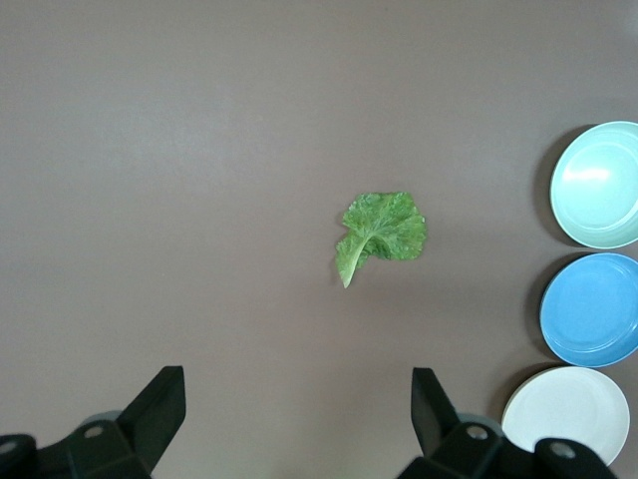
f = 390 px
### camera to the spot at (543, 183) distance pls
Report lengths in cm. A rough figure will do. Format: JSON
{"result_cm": 63}

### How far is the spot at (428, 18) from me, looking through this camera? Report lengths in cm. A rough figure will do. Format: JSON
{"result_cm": 58}

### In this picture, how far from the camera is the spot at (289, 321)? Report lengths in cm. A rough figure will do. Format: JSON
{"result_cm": 64}

